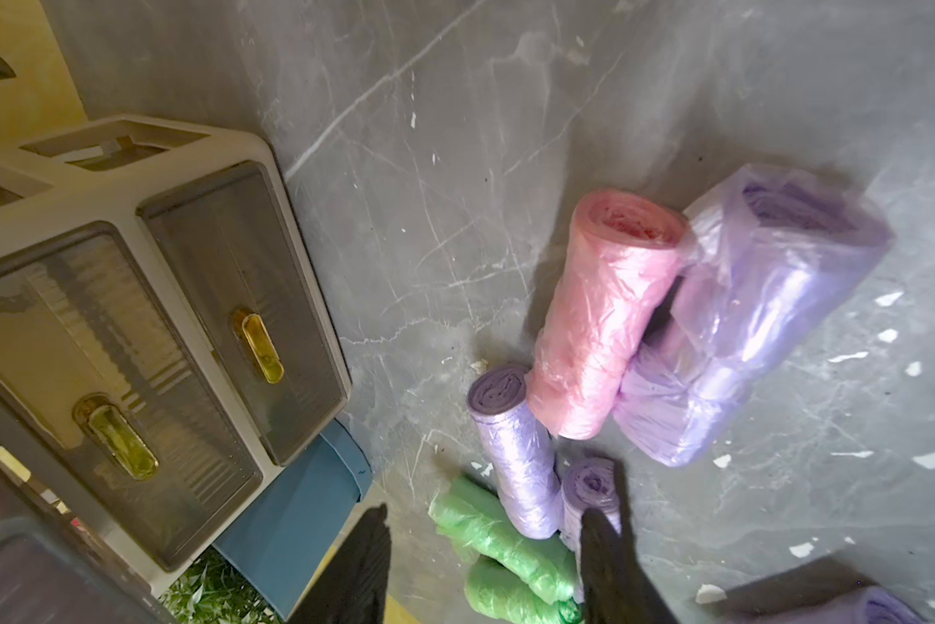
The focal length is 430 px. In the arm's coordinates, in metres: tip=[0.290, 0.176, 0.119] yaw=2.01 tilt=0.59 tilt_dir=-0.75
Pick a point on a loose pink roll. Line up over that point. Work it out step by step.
Loose pink roll: pixel (603, 313)
Where the gripper would land: (599, 314)
Gap right in the image: about 0.002 m
Gap up in the image: about 0.001 m
Image right, in the arm's axes = (cos(yaw), sin(yaw)) = (cos(2.01), sin(2.01)) = (-0.425, 0.905)
Image up, in the arm's axes = (-sin(yaw), cos(yaw)) = (-0.905, -0.425)
Move = gap right * image right + gap up * image up = 0.002 * (-0.425, 0.905) + 0.001 * (-0.905, -0.425) = (-0.002, 0.001) m
Target = tip + move = (0.290, 0.176) + (-0.002, 0.001) = (0.288, 0.177) m
Length of the move = sqrt((-0.002)^2 + 0.001^2) = 0.002 m
Lined up before moving (within 0.02 m)? 0.002 < 0.02, so yes
